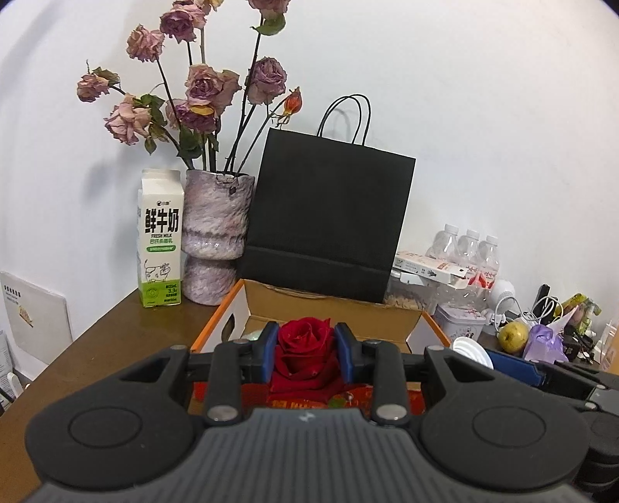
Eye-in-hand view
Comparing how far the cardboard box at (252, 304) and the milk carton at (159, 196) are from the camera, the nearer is the milk carton.
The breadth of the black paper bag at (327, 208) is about 25.5 centimetres.
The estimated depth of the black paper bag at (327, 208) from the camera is 47.5 centimetres.
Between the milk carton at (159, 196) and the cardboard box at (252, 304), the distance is 24.3 centimetres.
